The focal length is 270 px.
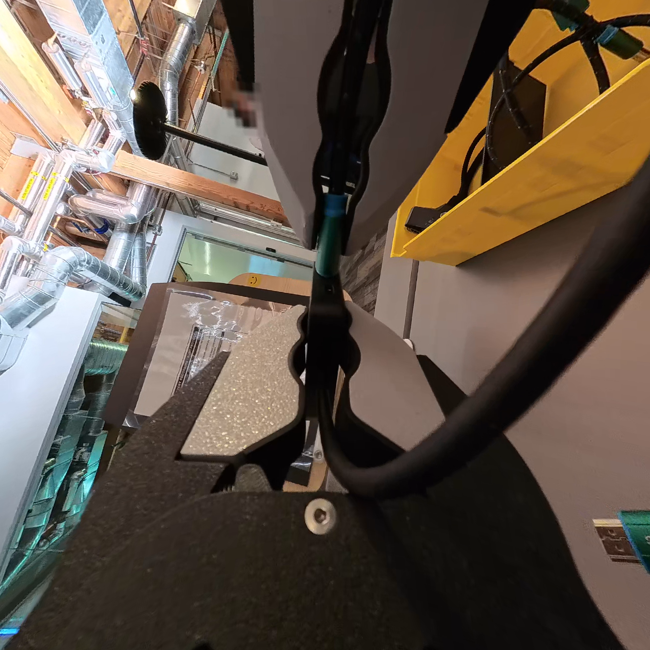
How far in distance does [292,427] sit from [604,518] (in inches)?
10.34

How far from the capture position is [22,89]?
1965 millimetres

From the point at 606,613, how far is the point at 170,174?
356.7 cm

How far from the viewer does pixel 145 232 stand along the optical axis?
3.437 m

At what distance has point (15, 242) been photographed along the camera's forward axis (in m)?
2.019

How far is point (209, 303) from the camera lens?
0.470m

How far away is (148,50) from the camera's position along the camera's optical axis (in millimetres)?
3089

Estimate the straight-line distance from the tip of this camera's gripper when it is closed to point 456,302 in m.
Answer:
0.318

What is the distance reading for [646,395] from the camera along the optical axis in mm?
187

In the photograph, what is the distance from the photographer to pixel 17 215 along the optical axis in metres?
2.248

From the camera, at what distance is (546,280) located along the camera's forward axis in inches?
10.81

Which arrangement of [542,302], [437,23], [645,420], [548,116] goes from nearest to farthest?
1. [437,23]
2. [645,420]
3. [542,302]
4. [548,116]

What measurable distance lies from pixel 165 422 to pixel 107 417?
0.600 meters

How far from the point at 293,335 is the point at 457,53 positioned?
10.1 cm

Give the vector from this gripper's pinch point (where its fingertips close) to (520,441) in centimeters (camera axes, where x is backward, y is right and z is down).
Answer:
(-11.6, 18.8, 12.0)

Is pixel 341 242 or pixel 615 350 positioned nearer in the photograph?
pixel 341 242

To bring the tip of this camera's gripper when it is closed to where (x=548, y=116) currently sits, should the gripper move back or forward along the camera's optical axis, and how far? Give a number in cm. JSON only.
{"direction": "forward", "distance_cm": 16.9}

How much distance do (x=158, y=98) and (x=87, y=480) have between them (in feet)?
14.532

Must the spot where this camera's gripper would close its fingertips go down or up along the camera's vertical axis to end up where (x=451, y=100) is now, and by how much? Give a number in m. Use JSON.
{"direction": "up", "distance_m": 0.063}

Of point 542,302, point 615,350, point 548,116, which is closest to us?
point 615,350

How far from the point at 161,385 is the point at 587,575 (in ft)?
1.712

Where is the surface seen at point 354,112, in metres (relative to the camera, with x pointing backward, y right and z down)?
(-0.096, 0.010, -0.075)

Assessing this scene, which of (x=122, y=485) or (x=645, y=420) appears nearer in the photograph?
(x=122, y=485)

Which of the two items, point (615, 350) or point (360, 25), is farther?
point (615, 350)

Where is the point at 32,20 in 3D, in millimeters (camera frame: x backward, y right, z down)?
(-2262, -2428, -2523)

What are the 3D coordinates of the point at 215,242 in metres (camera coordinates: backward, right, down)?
(-4.198, -1.686, -1.274)

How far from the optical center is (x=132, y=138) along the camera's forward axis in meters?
2.875
